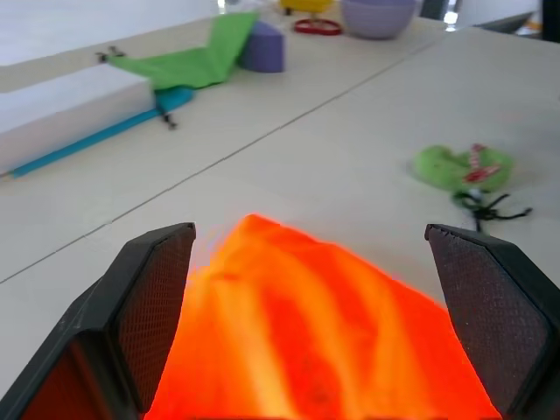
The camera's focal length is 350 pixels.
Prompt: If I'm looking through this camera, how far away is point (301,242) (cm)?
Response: Around 21 centimeters.

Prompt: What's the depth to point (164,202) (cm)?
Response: Roughly 27 centimeters from the viewpoint.

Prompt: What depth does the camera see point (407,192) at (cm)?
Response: 28 centimeters.

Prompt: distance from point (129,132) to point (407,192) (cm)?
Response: Straight line: 27 centimeters.

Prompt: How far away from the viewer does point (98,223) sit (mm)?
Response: It's about 247 millimeters away.

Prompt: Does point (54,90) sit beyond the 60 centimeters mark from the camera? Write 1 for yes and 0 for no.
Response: 0

